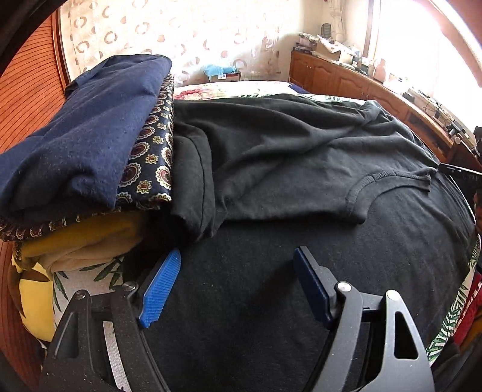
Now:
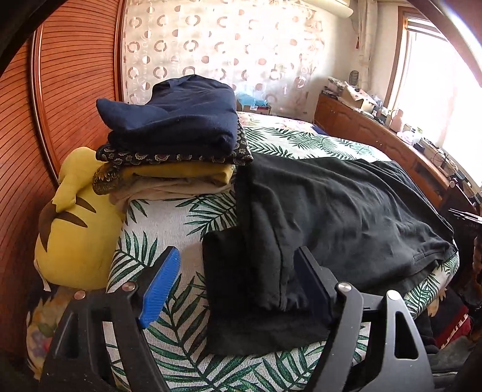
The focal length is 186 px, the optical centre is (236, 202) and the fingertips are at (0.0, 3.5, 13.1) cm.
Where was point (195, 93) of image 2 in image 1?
[103, 83]
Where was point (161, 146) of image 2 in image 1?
[32, 213]
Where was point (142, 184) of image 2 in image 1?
[50, 256]
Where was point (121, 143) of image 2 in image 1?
[3, 215]
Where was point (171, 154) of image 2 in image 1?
[44, 223]
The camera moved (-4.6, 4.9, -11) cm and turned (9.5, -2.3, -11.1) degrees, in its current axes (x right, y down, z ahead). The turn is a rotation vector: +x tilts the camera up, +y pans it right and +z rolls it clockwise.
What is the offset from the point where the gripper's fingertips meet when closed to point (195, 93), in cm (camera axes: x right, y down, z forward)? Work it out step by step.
Same point in image 1: (103, 83)
Lens distortion: too large to triangulate
Depth: about 26.9 cm
Right of the camera: about -7.0 cm
Down from the camera: about -18.4 cm
From the fingertips = (right, down, depth) - fingertips = (-7.0, -18.4, 26.9) - (0.0, 3.5, 13.1) = (-7.0, -21.9, 13.8) cm
Between the fingers? no
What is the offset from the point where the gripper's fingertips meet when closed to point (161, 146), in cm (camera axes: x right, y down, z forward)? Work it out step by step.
Same point in image 1: (32, 213)
Lens distortion: too large to triangulate
Depth: about 16.9 cm
Right of the camera: about -7.5 cm
Down from the camera: about -5.6 cm
From the fingertips = (right, down, depth) - fingertips = (-7.5, -5.6, 16.9) - (0.0, 3.5, 13.1) = (-7.5, -9.1, 3.8) cm
Between the fingers? no
